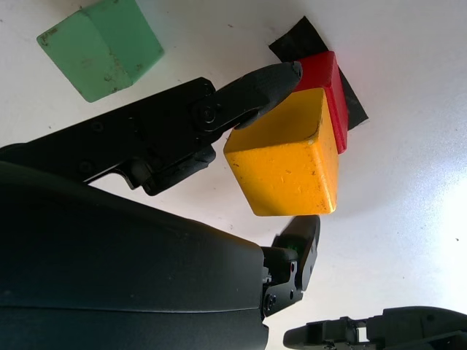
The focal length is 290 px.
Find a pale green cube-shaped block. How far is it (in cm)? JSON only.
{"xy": [100, 45], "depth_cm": 16.6}
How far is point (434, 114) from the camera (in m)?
0.198
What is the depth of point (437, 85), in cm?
18.5
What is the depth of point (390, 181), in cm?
25.0
